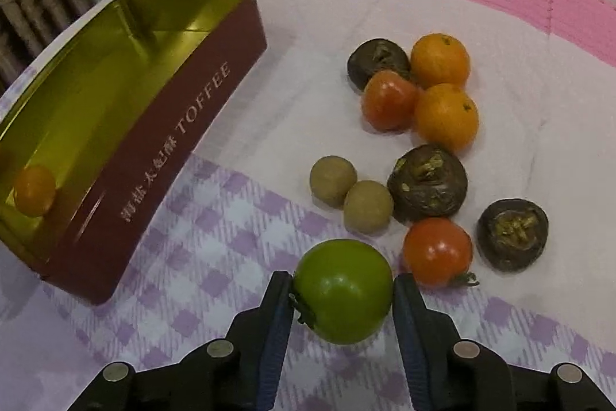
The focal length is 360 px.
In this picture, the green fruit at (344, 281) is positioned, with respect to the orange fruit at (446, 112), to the left.
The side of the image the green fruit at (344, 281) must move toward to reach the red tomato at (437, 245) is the right.
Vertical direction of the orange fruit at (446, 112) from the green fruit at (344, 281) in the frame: up
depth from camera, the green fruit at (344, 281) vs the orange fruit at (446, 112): closer
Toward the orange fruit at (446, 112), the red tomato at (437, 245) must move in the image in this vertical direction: up.
